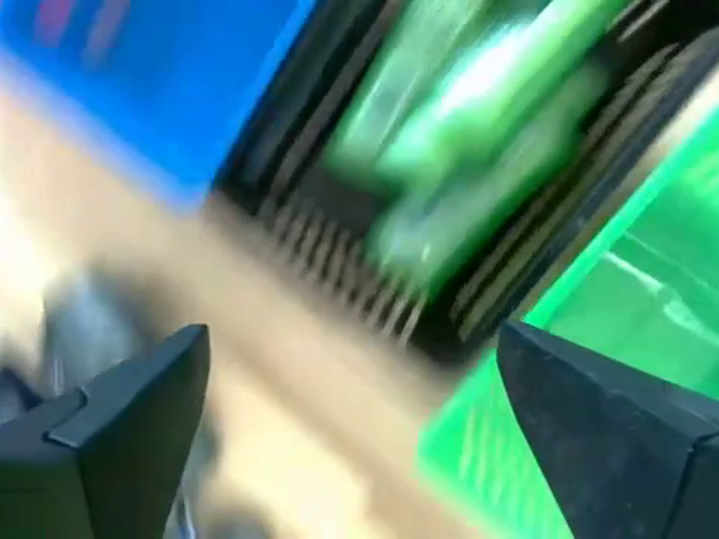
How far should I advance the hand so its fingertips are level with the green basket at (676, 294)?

About 80 mm along the axis.

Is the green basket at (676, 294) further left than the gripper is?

No

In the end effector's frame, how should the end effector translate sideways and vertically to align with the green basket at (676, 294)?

You'd move 129 mm right and 20 mm down.

